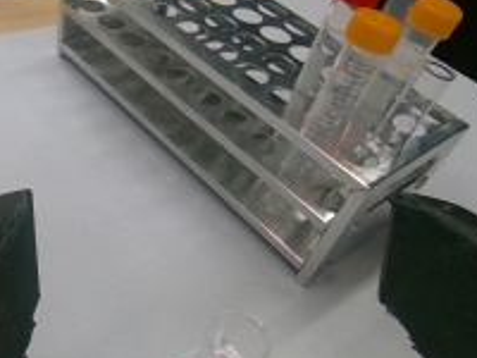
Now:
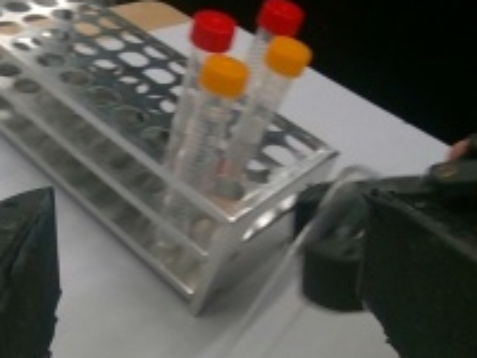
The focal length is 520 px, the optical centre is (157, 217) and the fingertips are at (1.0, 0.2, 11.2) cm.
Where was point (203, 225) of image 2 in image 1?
[326, 190]
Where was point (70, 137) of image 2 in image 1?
[179, 92]
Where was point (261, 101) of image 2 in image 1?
[405, 61]
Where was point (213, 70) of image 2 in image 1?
[366, 23]
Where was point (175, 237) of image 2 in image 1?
[290, 201]
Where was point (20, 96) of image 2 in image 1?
[124, 48]
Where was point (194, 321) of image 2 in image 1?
[302, 291]
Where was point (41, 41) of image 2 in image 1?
out of view
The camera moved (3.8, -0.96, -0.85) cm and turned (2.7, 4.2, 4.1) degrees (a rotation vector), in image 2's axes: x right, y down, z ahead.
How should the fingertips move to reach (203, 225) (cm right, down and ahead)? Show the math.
Same point in image 1: (326, 190)
Lens distortion: small
Corrected for the turn = (326, 190) rotated by (-2.7, -4.2, -4.1) degrees = (283, 204)
Parallax in x = 283 - 203 = 80 px
Pixels from centre = 283 - 157 = 126 px
Depth = (focal length * move right - pixels from centre * move ahead) / parallax = (520 * 3.8 - 126 * (-0.85)) / 80 = (1976 - (-107.1)) / 80 = 2083.1 / 80 = 26.0 cm
Right of the camera = (x - centre x) * depth / focal length = (203 - 157) * 26.0 / 520 = 2.3 cm
Down from the camera = (y - centre y) * depth / focal length = (225 - 217) * 26.0 / 520 = 0.4 cm
From the fingertips = (right, down, depth) - fingertips = (2.3, 0.4, 26.0) - (1.0, 0.2, 11.2) = (1.3, 0.2, 14.8) cm
Between the fingers? no
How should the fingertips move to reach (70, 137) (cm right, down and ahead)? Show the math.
Same point in image 1: (179, 92)
Lens distortion: small
Corrected for the turn = (179, 92) rotated by (-2.7, -4.2, -4.1) degrees = (133, 118)
Parallax in x = 133 - 70 = 63 px
Pixels from centre = 133 - 157 = -24 px
Depth = (focal length * move right - pixels from centre * move ahead) / parallax = (520 * 3.8 - (-24) * (-0.85)) / 63 = (1976 - 20.4) / 63 = 1955.6 / 63 = 31.0 cm
Right of the camera = (x - centre x) * depth / focal length = (70 - 157) * 31.0 / 520 = -5.2 cm
Down from the camera = (y - centre y) * depth / focal length = (137 - 217) * 31.0 / 520 = -4.8 cm
From the fingertips = (right, down, depth) - fingertips = (-5.2, -4.8, 31.0) - (1.0, 0.2, 11.2) = (-6.2, -5.0, 19.8) cm
Between the fingers? no
